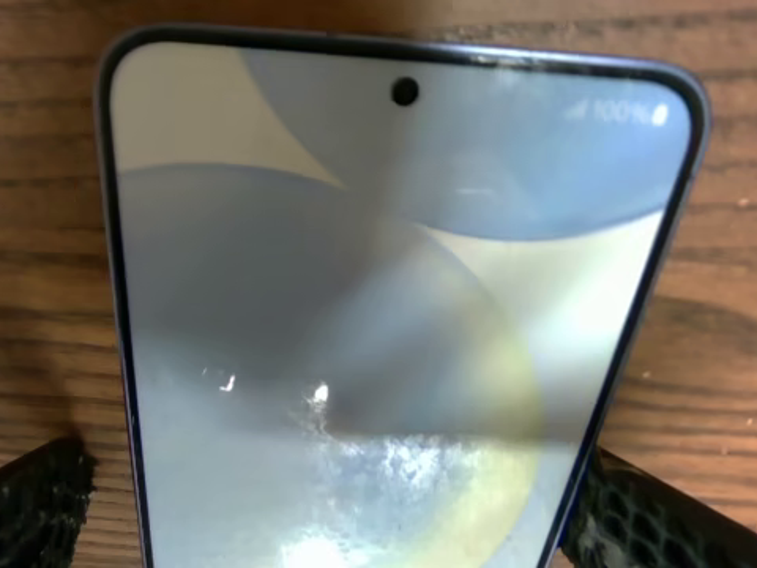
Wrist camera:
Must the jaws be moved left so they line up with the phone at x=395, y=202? Nope
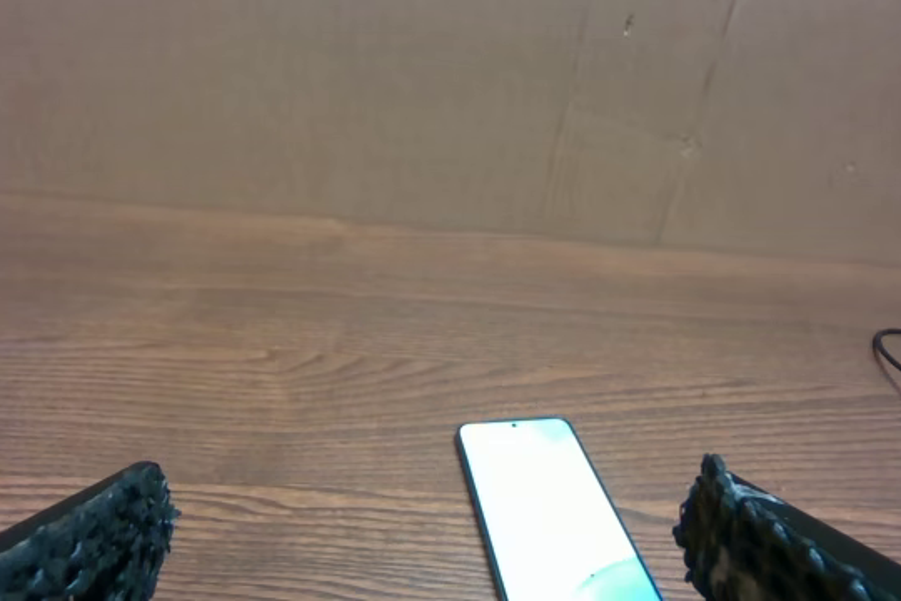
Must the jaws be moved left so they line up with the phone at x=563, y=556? Nope
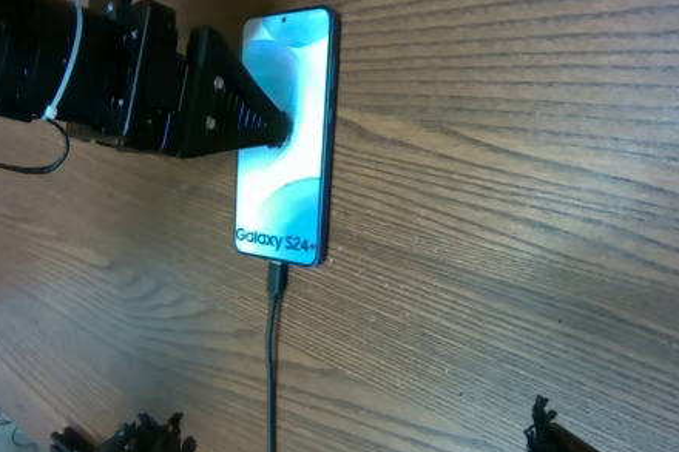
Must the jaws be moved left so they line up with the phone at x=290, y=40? Yep
